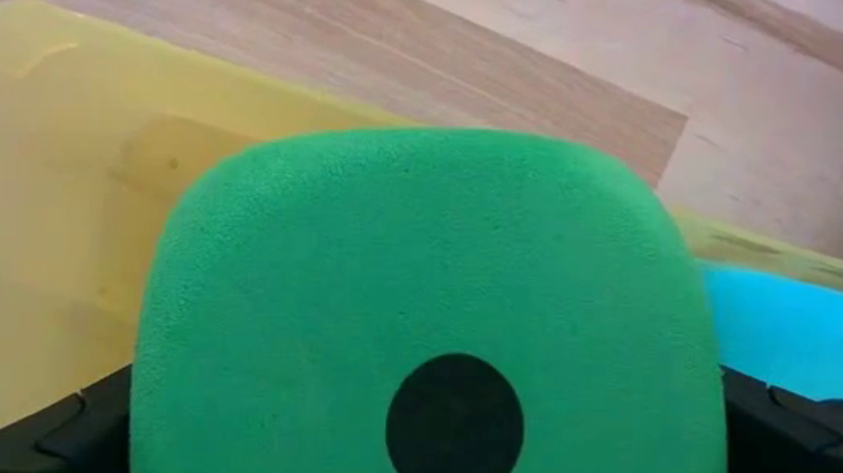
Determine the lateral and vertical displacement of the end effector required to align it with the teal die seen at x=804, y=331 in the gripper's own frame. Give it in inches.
right 2.9 inches and up 0.3 inches

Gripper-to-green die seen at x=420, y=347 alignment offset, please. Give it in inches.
left 0.2 inches and up 0.9 inches

